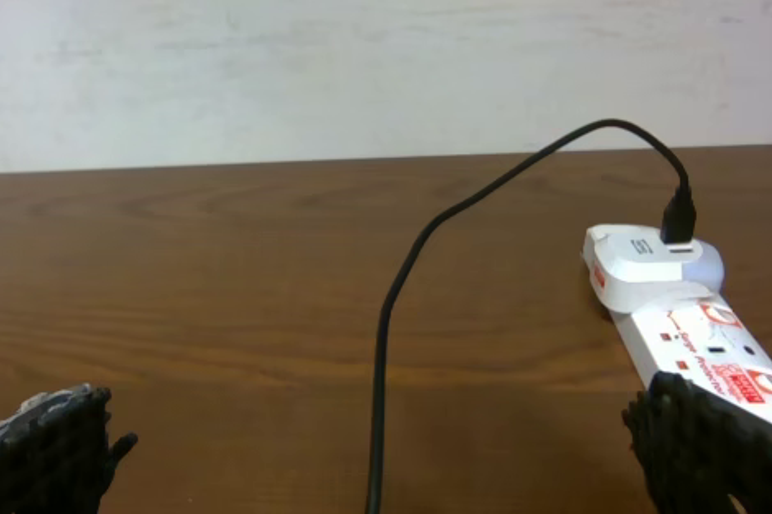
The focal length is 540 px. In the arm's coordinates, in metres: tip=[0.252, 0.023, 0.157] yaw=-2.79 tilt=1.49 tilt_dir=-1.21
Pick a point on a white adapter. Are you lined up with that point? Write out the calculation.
White adapter: at (687, 337)
Where the gripper would land if it went straight down: below the picture
Offset right in the picture ≈ 0.169 m
Offset up in the picture ≈ 0.166 m
Picture right, in the arm's axes = (cos(yaw), sin(yaw)) = (cos(-2.79), sin(-2.79)) = (-0.939, -0.344)
Picture up, in the arm's axes = (-sin(yaw), cos(yaw)) = (0.344, -0.939)
Move = offset right × picture right + offset up × picture up = 0.169 × (-0.939, -0.344) + 0.166 × (0.344, -0.939) = (-0.102, -0.214) m
Target = tip + move = (0.252, 0.023) + (-0.102, -0.214) = (0.150, -0.191) m
Length of the move = √((-0.102)² + (-0.214)²) = 0.237 m
Lined up (within 0.02 m)? 0.237 ≥ 0.02, so no
